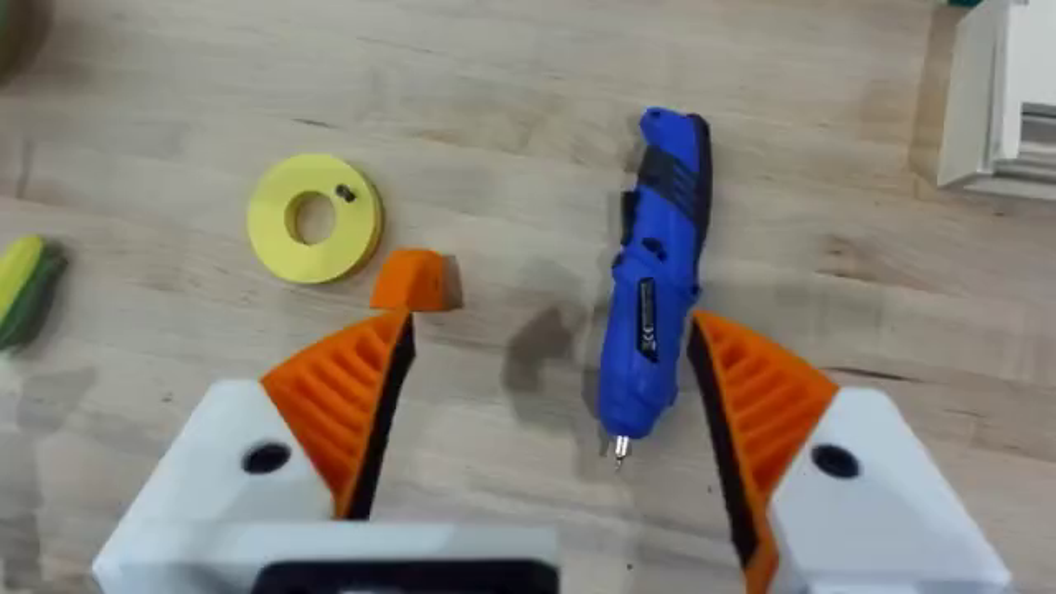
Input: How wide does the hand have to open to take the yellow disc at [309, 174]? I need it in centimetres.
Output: 9.2 cm
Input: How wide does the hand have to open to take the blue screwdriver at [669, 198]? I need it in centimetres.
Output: 5.1 cm
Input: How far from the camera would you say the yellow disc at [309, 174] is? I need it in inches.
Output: 16.1 in
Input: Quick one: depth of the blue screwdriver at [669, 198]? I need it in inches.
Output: 14.4 in
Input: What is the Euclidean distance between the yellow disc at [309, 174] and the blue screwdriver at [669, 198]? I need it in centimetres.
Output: 24.0 cm
